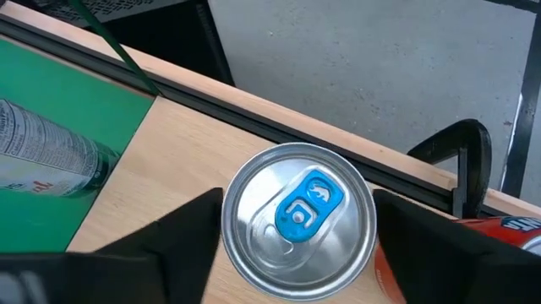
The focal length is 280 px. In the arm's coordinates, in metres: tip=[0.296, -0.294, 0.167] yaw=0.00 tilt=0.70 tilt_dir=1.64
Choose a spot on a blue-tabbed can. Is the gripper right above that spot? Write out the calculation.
Blue-tabbed can: pixel (297, 221)
Going straight down, the gripper lands at: (299, 200)
Offset right in the image ≈ -0.001 m
Offset up in the image ≈ -0.011 m
Image right, in the arm's axes = (cos(yaw), sin(yaw)) = (cos(0.00), sin(0.00)) = (1.000, 0.000)
Image up, in the arm's axes = (-sin(yaw), cos(yaw)) = (0.000, 1.000)
Move = offset right × image right + offset up × image up = -0.001 × (1.000, 0.000) + (-0.011) × (0.000, 1.000) = (-0.001, -0.011) m
Goal = tip + move = (0.296, -0.294) + (-0.001, -0.011) = (0.295, -0.305) m
Distance to move = √((-0.001)² + (-0.011)²) = 0.011 m
Lined up (within 0.02 m)? 0.011 < 0.02, so yes
